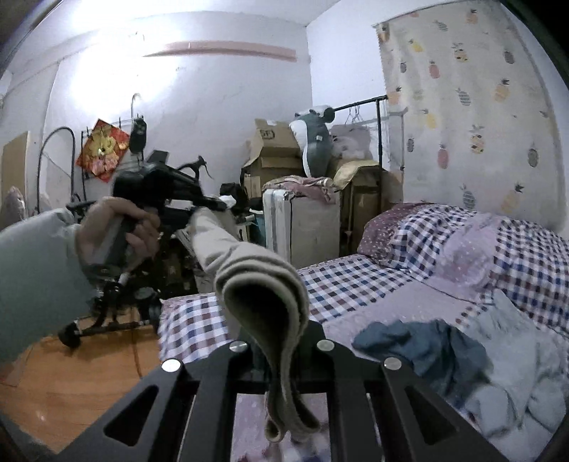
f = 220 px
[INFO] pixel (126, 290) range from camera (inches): 44
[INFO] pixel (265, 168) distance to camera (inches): 57
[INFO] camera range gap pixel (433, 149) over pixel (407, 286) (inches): 12
